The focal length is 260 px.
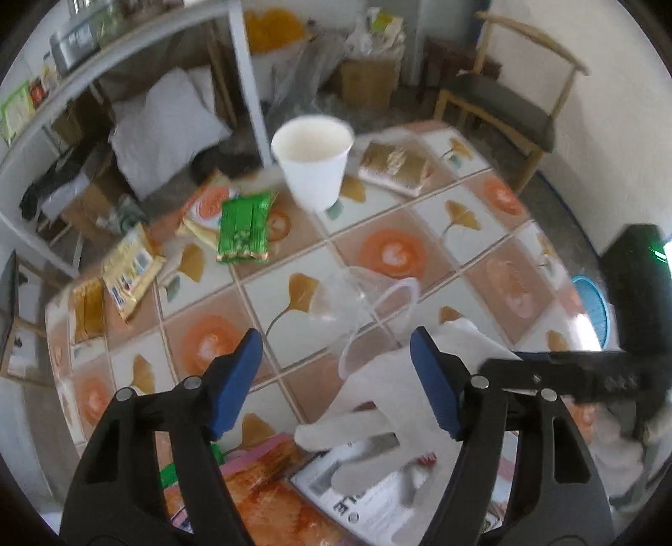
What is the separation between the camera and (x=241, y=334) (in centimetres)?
21.6

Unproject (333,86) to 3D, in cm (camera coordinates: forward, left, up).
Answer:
(104.0, 2.0, 88.1)

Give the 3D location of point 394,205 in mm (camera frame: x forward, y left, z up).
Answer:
(280, -63, 70)

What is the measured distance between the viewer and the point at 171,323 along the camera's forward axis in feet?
0.716

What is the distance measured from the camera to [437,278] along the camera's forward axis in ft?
0.781

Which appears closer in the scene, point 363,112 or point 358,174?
point 358,174

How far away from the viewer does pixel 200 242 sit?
0.260 m

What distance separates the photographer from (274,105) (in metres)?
1.023

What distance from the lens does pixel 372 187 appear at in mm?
291

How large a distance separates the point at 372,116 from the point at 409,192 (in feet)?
3.616

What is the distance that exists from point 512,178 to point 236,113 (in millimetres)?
1430

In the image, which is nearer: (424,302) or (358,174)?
(424,302)

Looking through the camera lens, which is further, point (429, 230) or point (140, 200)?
point (140, 200)

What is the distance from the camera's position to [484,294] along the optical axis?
228 mm

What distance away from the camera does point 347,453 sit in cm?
13.5

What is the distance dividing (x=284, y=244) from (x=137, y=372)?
0.215 m

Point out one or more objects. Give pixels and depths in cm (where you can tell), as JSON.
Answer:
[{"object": "green wrapper", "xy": [246, 227], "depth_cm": 22.8}, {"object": "gold packet", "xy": [395, 168], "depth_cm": 26.9}, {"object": "white paper cup", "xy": [313, 162]}]

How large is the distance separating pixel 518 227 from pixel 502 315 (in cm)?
12.7
